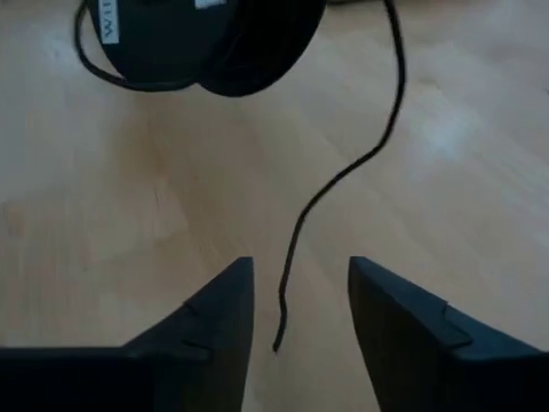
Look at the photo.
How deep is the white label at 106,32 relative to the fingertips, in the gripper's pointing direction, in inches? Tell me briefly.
Something like 0.6 inches.
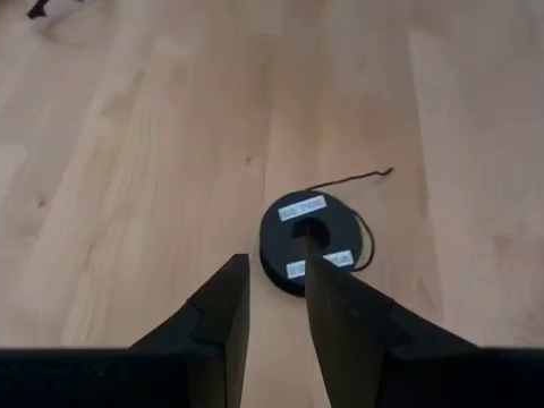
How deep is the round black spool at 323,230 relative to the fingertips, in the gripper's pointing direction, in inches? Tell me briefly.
Something like 5.2 inches.
